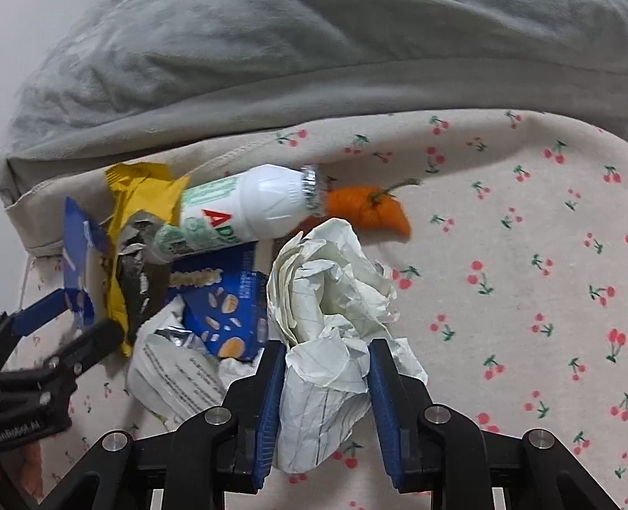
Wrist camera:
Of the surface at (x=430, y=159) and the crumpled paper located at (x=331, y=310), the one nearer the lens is the crumpled paper located at (x=331, y=310).
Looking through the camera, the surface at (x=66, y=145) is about 191 mm away.
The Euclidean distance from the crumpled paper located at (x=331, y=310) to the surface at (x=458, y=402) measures 86 mm.
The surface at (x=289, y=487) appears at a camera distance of 155 mm.
